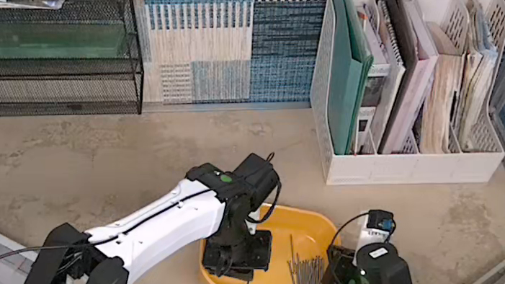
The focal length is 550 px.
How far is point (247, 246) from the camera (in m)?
0.800
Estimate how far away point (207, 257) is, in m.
0.837
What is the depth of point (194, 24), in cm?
110.7
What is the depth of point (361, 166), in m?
1.051
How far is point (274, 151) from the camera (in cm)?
116.0
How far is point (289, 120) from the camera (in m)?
1.213
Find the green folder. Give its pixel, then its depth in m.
(352, 57), 0.868 m
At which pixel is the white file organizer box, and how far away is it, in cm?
(407, 85), 90.2 cm
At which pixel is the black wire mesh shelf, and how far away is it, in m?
(35, 34), 1.096 m
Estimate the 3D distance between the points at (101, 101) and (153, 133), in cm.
14.4
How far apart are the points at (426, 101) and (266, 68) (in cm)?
34.8
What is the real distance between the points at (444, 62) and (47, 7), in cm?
68.8
